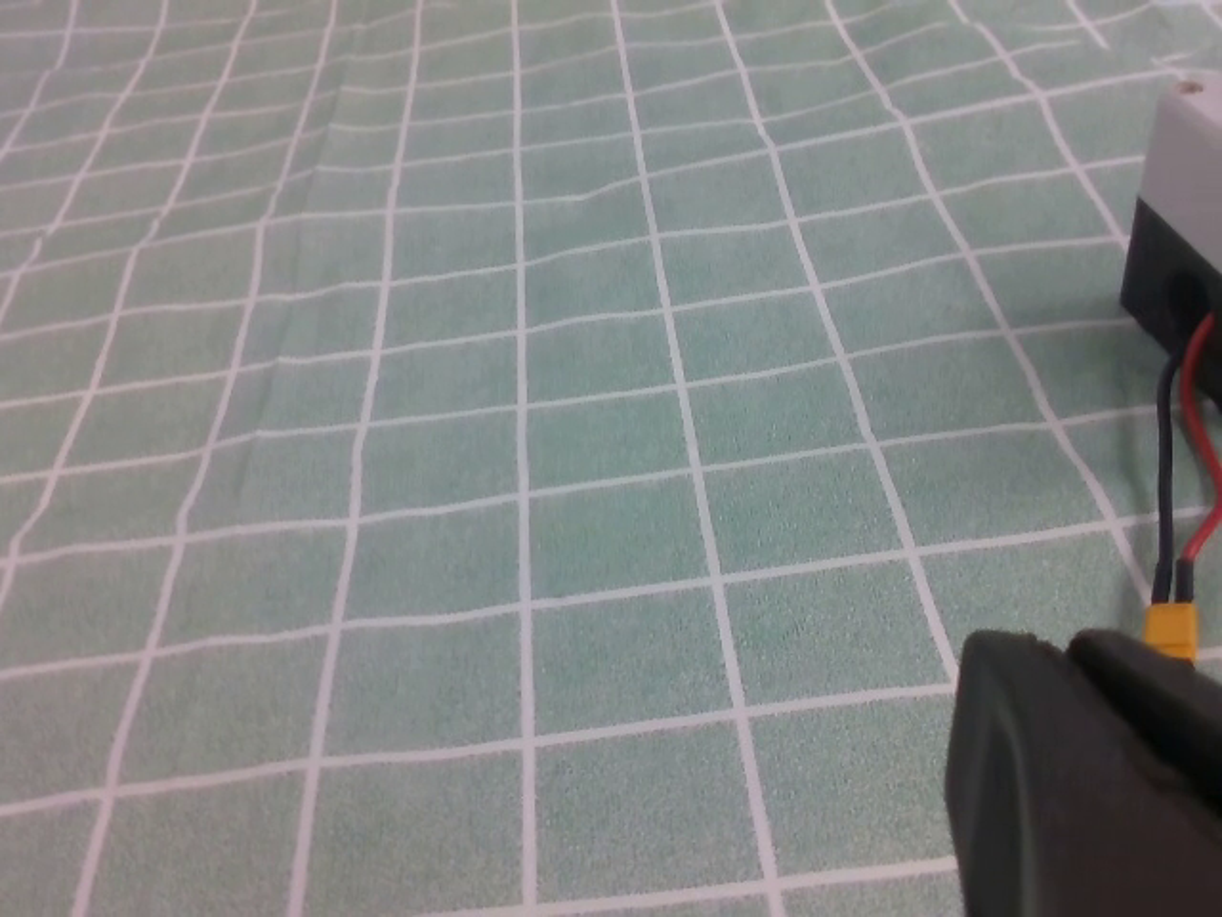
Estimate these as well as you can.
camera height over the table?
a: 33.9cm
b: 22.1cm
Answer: b
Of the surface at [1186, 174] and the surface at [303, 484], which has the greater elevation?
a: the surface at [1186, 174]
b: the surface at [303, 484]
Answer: a
